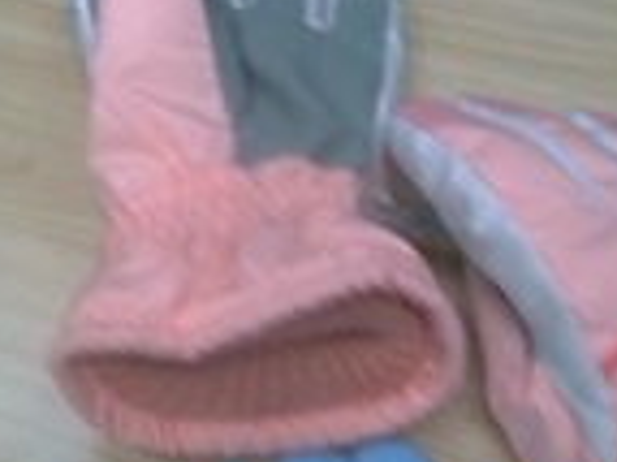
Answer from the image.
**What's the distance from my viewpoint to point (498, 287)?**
24 cm.

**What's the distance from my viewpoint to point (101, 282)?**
22 cm.

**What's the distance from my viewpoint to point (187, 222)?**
24 cm.

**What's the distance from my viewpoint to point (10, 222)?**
29 cm.

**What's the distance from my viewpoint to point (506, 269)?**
23 cm.

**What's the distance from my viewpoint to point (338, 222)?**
24 cm.

